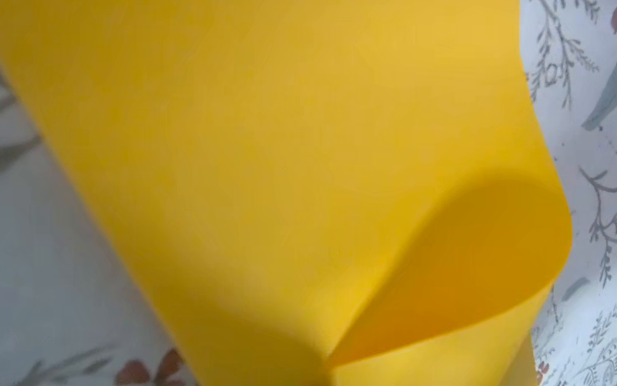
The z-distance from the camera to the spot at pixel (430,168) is 10 centimeters.
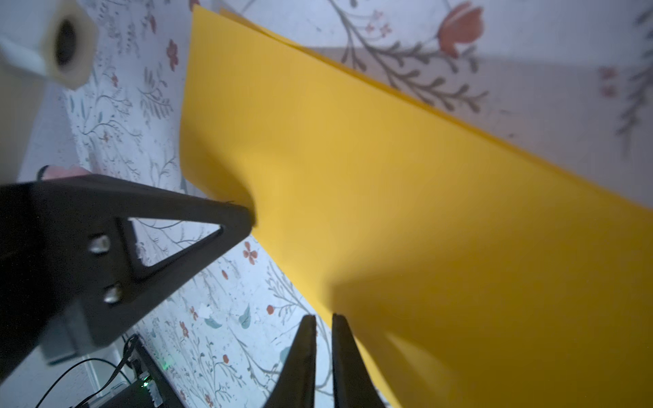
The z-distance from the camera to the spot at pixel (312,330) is 8 centimeters.
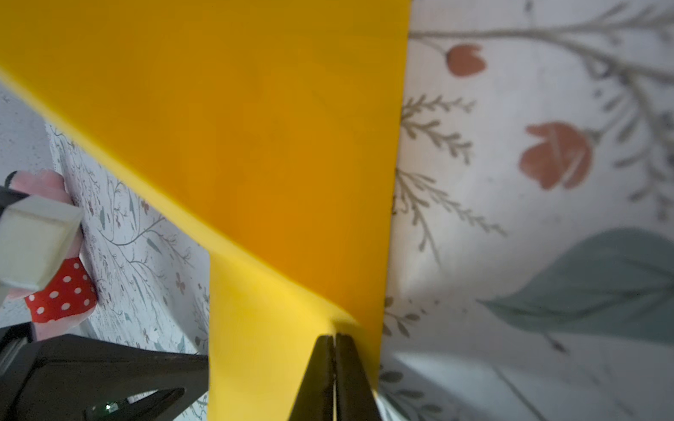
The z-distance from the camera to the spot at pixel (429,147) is 7 centimeters.
